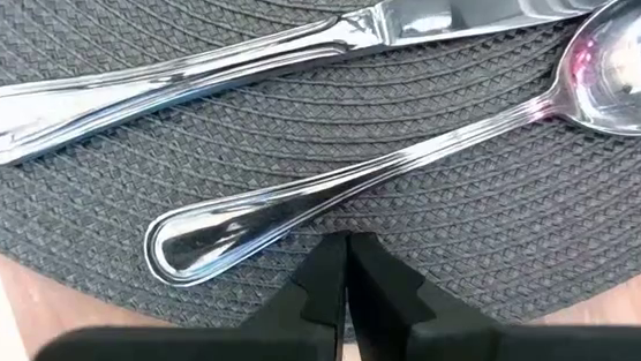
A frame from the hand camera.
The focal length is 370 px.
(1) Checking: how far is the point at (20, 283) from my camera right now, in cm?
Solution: Depth: 10.3 cm.
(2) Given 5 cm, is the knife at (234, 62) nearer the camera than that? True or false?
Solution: false
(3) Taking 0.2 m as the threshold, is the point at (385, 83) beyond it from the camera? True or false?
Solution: false
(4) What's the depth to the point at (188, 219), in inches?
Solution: Roughly 4.0 in from the viewpoint.
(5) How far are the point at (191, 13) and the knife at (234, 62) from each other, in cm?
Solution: Around 1.8 cm, point to point.
